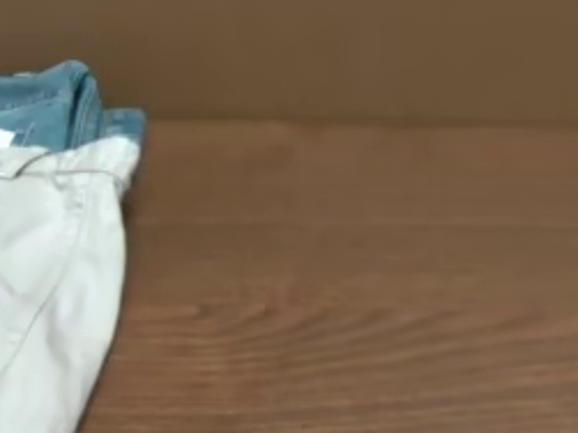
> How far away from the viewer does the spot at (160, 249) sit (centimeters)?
46.7 centimeters.
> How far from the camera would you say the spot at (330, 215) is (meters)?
0.497 meters.
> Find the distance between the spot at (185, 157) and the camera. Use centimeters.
58.0 centimeters.
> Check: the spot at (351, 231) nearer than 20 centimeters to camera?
Nope.
